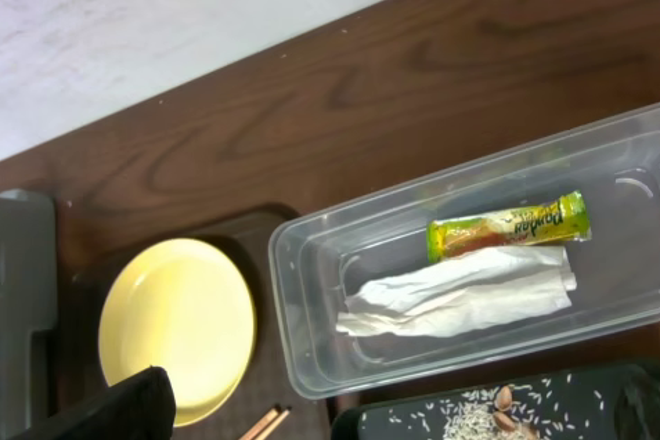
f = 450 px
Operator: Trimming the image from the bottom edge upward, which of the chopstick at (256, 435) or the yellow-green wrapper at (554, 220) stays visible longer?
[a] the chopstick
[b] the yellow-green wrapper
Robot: [b] the yellow-green wrapper
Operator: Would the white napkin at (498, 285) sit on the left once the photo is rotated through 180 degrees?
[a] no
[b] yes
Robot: [b] yes
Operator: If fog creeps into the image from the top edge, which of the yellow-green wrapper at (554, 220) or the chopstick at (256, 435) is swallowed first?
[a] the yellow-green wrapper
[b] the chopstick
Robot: [a] the yellow-green wrapper
